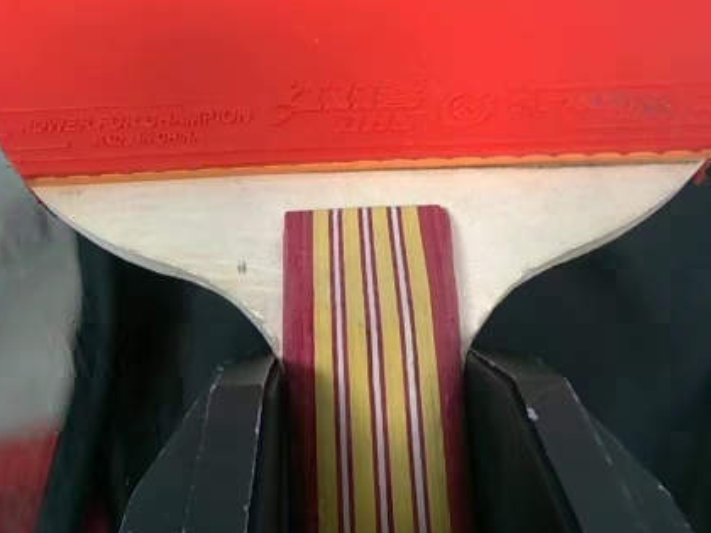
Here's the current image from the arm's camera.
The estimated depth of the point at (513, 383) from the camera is 0.08 metres.
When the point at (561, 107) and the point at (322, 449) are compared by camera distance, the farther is the point at (561, 107).
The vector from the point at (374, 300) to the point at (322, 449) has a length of 0.02 metres.
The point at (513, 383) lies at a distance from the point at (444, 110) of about 0.05 metres.
